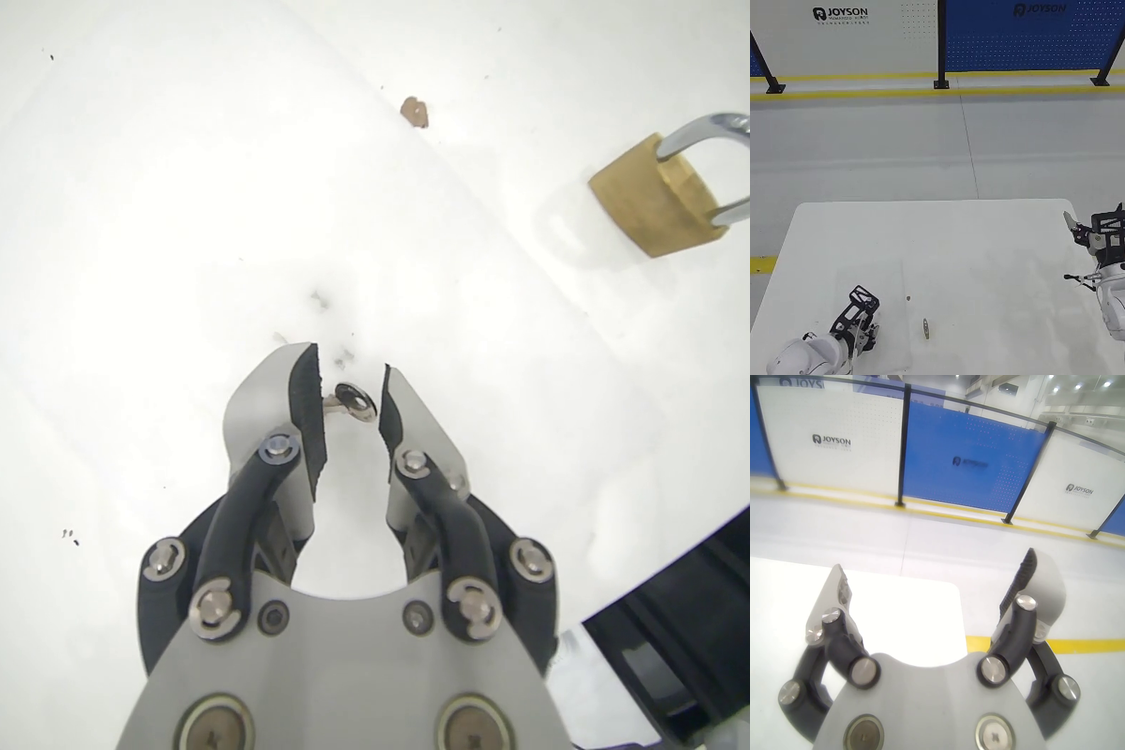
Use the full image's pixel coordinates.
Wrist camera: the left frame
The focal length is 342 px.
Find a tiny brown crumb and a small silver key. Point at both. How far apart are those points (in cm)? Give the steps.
Tiny brown crumb: at (414, 112), depth ≈ 14.0 cm
Small silver key: at (355, 402), depth ≈ 14.3 cm
Offset across the image ≈ 12.5 cm
Depth offset = 14.3 - 14.0 = 0.3 cm
Total distance = √(offset across the image² + depth offset²) = √(12.5² + 0.3²) = 12.5 cm
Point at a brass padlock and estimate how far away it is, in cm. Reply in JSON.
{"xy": [659, 206], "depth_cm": 12.0}
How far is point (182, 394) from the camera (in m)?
0.153
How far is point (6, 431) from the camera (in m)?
0.156
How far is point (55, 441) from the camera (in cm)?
15.7
